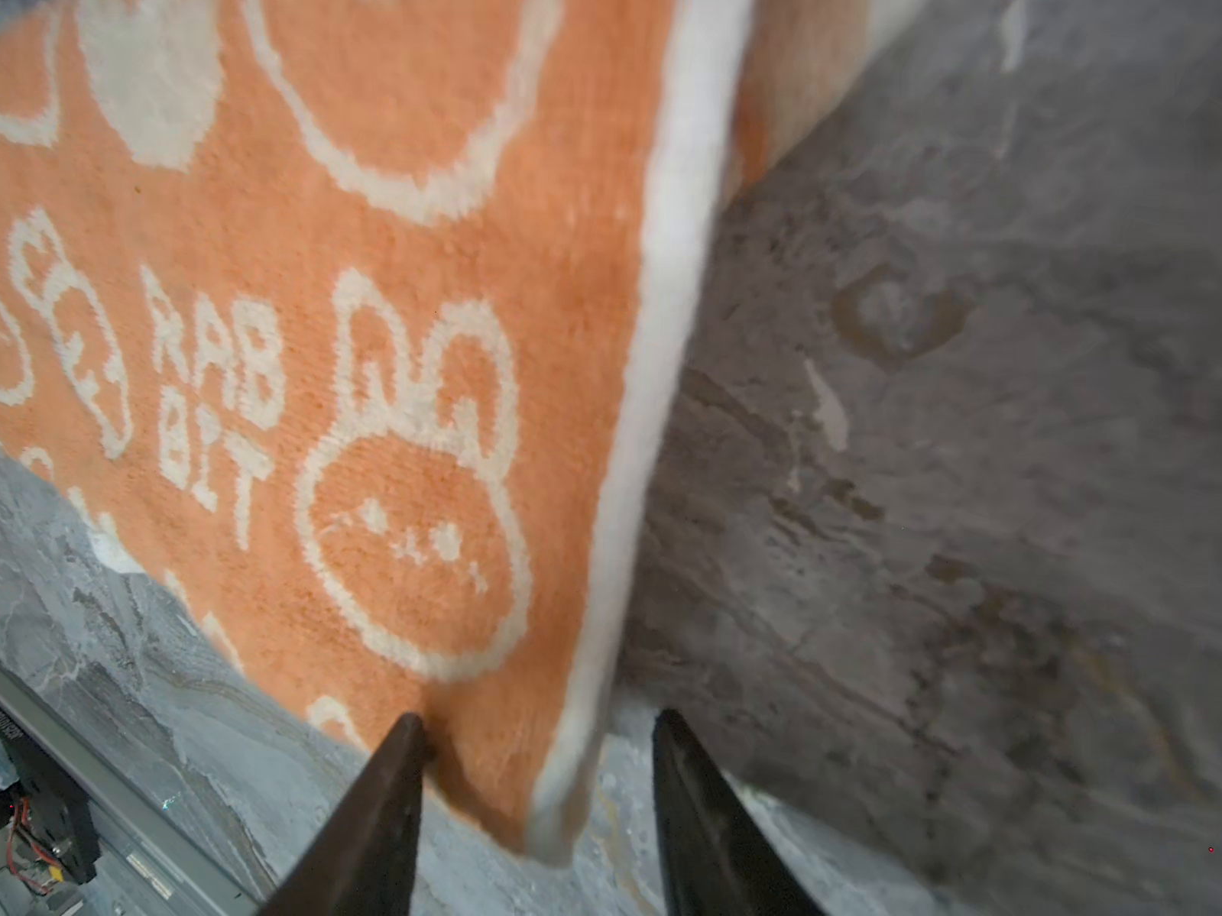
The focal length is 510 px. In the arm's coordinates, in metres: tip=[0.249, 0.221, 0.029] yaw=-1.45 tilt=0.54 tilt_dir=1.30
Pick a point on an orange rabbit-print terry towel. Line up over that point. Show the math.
Orange rabbit-print terry towel: at (284, 261)
Going straight down, the gripper lands at: (546, 721)
Gap right in the image ≈ -0.046 m
Gap up in the image ≈ 0.080 m
Image right, in the arm's axes = (cos(yaw), sin(yaw)) = (cos(-1.45), sin(-1.45)) = (0.121, -0.993)
Image up, in the arm's axes = (-sin(yaw), cos(yaw)) = (0.993, 0.121)
Move = gap right · image right + gap up · image up = -0.046 · (0.121, -0.993) + 0.080 · (0.993, 0.121) = (0.074, 0.055) m
New position = tip + move = (0.249, 0.221) + (0.074, 0.055) = (0.323, 0.276) m
Distance to move = √(0.074² + 0.055²) = 0.092 m
Lined up before the move (within 0.02 m)? 0.092 ≥ 0.02, so no
